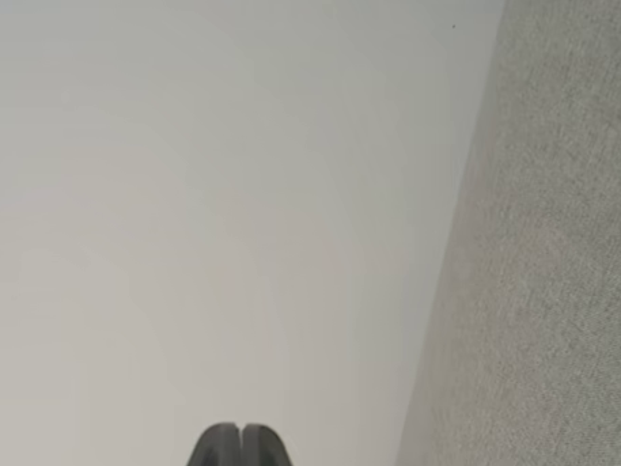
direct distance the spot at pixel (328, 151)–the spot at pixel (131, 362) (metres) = 0.26
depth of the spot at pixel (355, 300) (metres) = 0.63
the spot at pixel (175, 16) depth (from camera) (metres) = 0.55
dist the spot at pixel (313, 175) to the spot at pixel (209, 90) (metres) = 0.11
